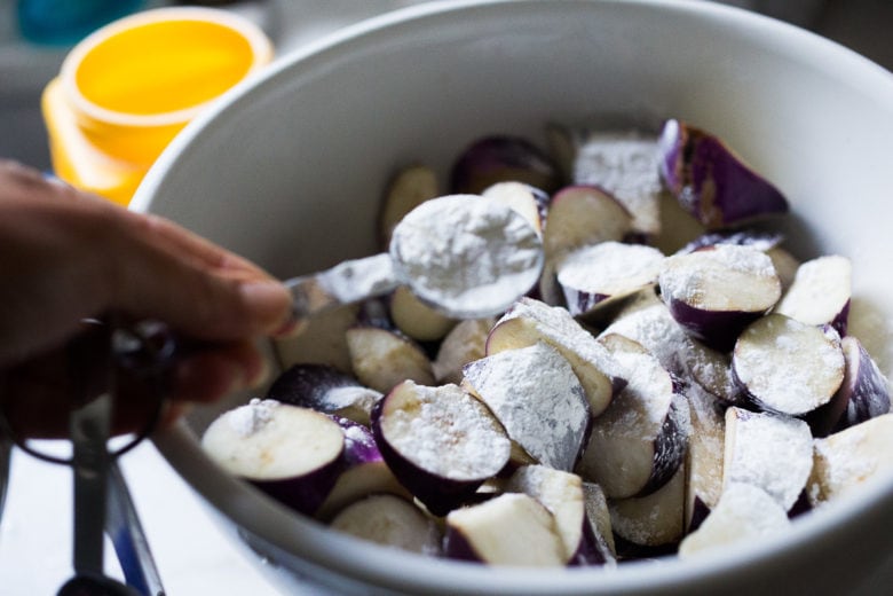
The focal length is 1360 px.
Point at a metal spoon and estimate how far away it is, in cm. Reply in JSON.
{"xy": [439, 261], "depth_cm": 37.0}
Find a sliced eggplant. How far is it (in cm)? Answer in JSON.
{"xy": [637, 428], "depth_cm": 38.4}
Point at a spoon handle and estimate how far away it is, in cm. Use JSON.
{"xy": [91, 483], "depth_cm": 33.1}
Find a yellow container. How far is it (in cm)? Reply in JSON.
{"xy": [142, 92], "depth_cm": 61.4}
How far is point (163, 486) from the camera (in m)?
0.46
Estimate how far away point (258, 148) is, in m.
0.44
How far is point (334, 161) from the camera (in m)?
0.47
